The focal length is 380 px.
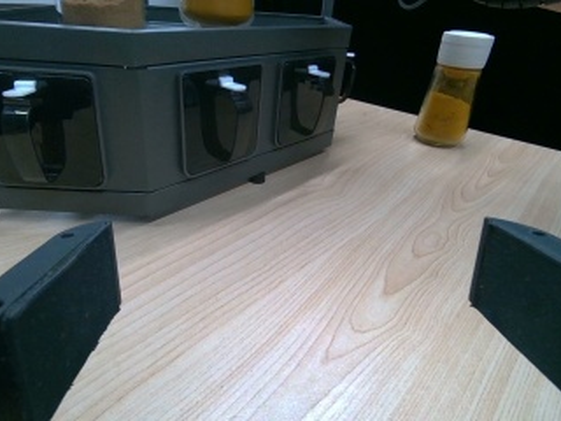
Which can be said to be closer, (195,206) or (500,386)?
(500,386)

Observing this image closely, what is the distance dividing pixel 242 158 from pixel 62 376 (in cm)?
33.0

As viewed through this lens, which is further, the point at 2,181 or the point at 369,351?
the point at 2,181

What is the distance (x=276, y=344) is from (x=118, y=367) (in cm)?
9.2

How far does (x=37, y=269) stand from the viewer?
66 mm

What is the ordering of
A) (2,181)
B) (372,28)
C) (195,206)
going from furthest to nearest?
(372,28) → (195,206) → (2,181)

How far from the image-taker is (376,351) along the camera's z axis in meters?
0.24

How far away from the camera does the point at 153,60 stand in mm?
271

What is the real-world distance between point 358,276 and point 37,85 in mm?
273

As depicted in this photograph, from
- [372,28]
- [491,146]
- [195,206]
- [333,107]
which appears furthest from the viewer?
[372,28]

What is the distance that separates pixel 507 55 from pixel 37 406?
1.02 meters

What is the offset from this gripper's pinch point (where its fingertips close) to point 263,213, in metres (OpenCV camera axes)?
(-0.018, -0.005, 0.256)

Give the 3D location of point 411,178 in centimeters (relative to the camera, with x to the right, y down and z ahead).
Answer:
(15.5, -3.9, 46.6)

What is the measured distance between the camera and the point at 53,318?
6.5 centimetres

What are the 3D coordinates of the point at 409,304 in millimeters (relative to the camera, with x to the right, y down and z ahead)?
(92, 67, 278)

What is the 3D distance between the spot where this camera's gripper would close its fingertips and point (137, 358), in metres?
0.15

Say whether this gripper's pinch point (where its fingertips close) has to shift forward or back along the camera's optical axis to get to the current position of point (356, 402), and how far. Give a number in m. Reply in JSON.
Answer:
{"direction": "forward", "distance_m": 0.091}

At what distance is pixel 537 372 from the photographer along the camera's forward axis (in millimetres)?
237

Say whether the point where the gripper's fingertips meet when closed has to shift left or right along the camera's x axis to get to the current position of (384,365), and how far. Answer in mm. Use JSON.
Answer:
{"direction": "right", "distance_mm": 60}

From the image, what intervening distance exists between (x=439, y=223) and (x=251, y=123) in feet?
0.67

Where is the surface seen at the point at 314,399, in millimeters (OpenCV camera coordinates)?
(18, 101, 204)

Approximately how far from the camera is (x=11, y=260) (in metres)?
0.27

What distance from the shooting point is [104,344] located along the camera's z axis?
217 mm

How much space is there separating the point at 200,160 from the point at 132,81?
0.10m

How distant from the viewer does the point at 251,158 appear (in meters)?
0.40

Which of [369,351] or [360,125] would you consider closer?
[369,351]

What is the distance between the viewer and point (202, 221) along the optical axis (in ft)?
1.14
